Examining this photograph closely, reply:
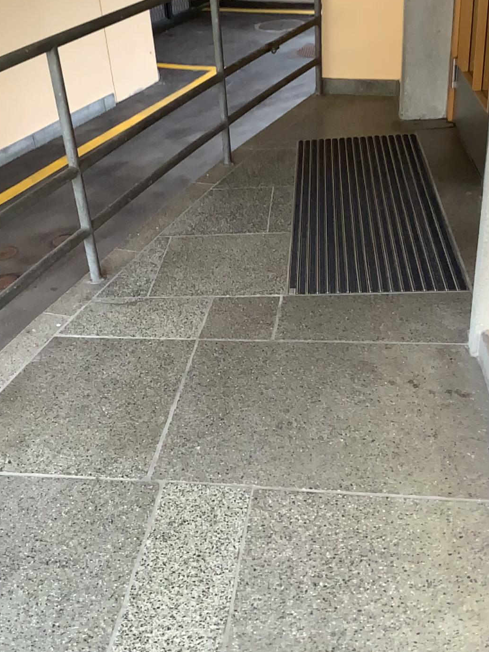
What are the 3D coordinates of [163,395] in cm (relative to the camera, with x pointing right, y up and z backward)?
(-25, -22, -233)

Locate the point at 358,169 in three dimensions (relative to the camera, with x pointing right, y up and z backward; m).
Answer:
(0.58, 0.80, -3.79)

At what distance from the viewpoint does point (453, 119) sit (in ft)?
13.9

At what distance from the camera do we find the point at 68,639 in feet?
5.28

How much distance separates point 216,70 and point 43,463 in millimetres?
2369

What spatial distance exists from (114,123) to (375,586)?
2102 millimetres

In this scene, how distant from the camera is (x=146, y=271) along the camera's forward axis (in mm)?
3035

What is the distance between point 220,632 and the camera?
1601 mm

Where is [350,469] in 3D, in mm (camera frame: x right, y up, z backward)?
(279, -377, -1989)

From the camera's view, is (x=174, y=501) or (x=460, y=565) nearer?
(x=460, y=565)

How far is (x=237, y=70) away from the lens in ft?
13.2

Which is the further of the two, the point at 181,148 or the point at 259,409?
the point at 181,148

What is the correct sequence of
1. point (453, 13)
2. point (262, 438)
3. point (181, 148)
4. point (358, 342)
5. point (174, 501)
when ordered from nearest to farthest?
point (174, 501)
point (262, 438)
point (358, 342)
point (181, 148)
point (453, 13)

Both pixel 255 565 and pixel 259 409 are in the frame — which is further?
pixel 259 409

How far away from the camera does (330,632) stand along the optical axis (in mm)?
1583

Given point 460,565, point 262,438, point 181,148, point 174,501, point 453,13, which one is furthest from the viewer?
point 453,13

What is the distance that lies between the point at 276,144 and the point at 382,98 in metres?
1.02

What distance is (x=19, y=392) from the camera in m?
2.43

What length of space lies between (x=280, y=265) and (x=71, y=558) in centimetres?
154

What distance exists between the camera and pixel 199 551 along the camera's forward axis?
5.87 ft

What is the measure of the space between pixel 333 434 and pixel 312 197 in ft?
5.50

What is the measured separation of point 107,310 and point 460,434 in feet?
4.52

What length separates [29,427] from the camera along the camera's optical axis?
226cm
